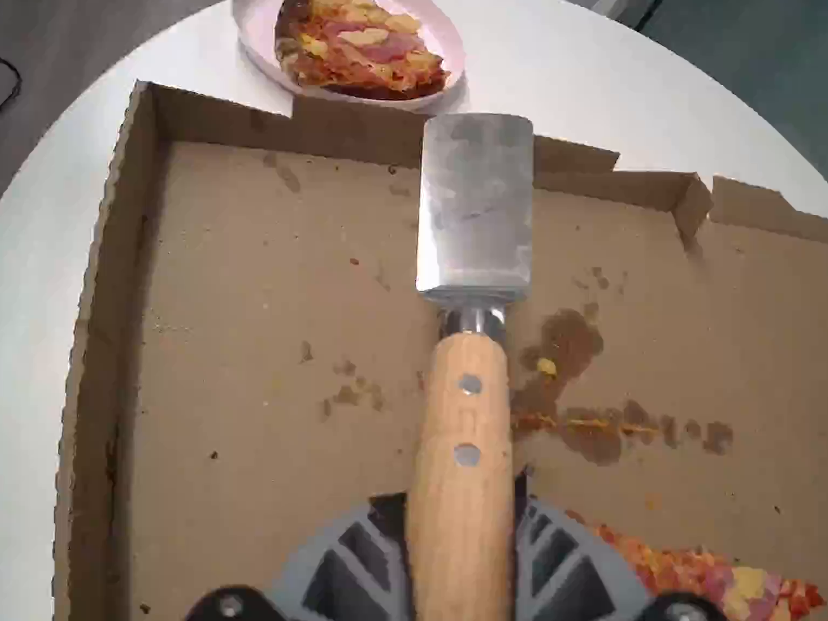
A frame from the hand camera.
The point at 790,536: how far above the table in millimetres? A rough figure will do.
Relative to the table, the height of the point at 790,536 is 0 millimeters.
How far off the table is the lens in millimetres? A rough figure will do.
The lens's height over the table is 265 millimeters.
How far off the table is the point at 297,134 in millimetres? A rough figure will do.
Relative to the table, the height of the point at 297,134 is 15 millimeters.
